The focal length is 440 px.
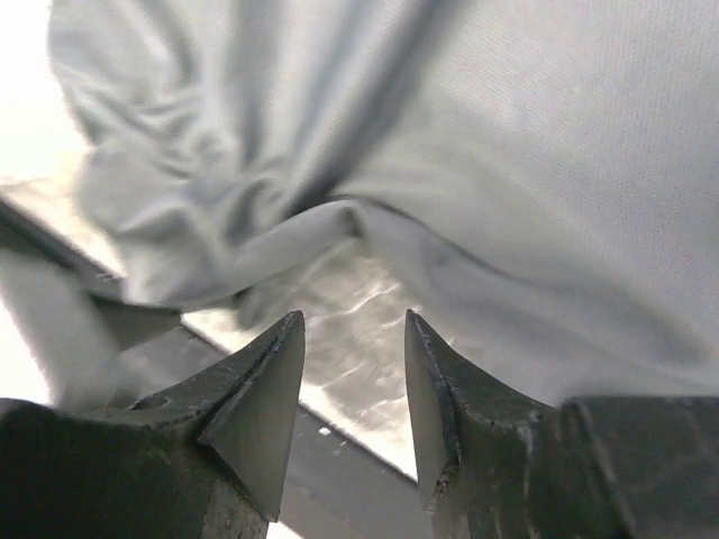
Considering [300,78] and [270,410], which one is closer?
[270,410]

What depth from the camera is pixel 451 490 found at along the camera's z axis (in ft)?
0.21

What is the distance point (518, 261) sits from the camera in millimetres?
176

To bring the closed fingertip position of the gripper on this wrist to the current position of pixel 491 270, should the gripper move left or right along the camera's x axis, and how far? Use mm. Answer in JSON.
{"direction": "right", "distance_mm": 56}

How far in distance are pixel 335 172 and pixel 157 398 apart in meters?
0.13

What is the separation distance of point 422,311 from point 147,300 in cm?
15.8

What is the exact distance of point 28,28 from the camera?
0.23 metres

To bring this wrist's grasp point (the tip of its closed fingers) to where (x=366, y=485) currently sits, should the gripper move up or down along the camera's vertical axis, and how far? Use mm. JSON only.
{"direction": "down", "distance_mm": 116}

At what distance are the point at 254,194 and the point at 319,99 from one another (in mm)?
52

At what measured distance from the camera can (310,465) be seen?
0.28 meters

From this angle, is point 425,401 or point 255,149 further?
point 255,149

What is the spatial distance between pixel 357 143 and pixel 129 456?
15.5 cm

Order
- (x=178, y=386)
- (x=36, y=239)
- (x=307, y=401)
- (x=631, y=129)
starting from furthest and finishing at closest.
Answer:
(x=36, y=239), (x=307, y=401), (x=631, y=129), (x=178, y=386)

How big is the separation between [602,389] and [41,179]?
1.128 ft

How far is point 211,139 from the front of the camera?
0.21 meters

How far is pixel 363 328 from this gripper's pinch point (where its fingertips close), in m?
0.07

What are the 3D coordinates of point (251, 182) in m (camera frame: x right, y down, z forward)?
(-0.054, -0.039, 0.203)

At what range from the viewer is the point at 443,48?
15.5 centimetres

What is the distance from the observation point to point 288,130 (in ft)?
0.64

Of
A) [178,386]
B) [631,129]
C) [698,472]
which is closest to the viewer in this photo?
[698,472]

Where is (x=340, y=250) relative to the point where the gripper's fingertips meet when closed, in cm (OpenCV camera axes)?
(-0.8, -2.6, 6.0)

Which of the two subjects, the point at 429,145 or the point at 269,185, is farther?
the point at 269,185

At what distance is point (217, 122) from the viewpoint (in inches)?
8.18

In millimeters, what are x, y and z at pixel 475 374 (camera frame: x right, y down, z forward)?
(22, 22, 91)

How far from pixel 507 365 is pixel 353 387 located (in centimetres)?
8.7

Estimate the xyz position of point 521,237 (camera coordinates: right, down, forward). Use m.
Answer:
(0.059, -0.012, 0.171)

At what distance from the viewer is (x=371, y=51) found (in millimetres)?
165
